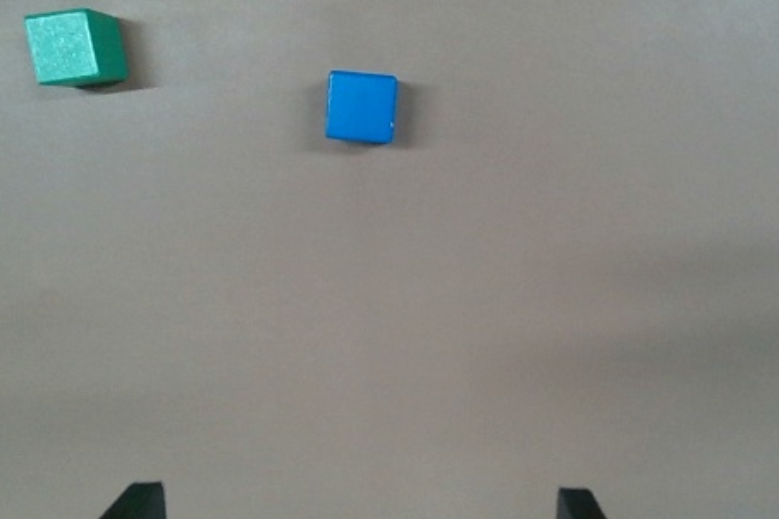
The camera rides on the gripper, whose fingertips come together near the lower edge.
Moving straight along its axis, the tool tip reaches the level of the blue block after thirty-four centimetres.
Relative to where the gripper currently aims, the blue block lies two centimetres left and thirteen centimetres up.
